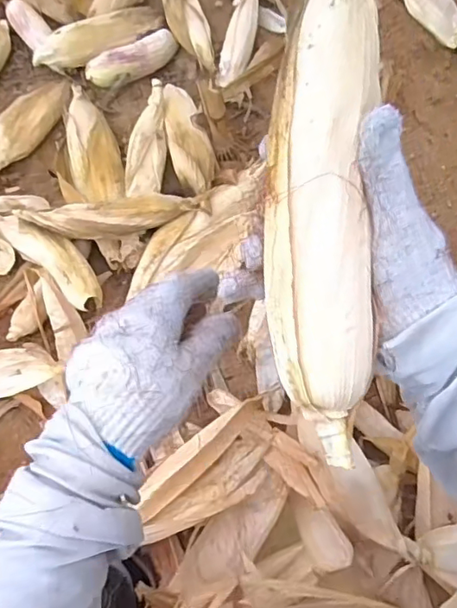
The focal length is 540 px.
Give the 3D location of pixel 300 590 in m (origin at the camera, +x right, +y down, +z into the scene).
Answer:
(0.073, 0.290, 0.536)

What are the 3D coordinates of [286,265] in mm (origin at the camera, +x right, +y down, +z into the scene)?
(33, -21, 304)

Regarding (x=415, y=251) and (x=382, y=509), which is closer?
(x=415, y=251)

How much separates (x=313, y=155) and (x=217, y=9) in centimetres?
91.6

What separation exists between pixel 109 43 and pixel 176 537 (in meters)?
0.834

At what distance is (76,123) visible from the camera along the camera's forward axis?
0.934m

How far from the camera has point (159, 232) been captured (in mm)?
865

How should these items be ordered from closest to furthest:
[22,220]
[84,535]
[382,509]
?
[84,535]
[382,509]
[22,220]

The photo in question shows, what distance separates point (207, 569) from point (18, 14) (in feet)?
3.283

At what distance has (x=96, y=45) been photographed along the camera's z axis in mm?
981

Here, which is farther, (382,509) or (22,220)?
(22,220)

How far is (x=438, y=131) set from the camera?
2.830 feet

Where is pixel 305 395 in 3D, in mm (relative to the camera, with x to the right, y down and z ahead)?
(44, 53, 309)

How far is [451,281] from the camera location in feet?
1.001

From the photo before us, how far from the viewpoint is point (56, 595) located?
28.5cm

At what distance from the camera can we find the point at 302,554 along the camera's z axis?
0.682 meters

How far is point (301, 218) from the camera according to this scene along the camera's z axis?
0.299m

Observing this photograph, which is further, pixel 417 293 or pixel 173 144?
pixel 173 144

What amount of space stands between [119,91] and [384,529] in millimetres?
825

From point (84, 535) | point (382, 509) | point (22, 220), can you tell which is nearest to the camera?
point (84, 535)

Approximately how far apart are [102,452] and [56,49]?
2.823 feet

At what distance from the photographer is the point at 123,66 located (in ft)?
3.148

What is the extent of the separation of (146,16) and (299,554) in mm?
949
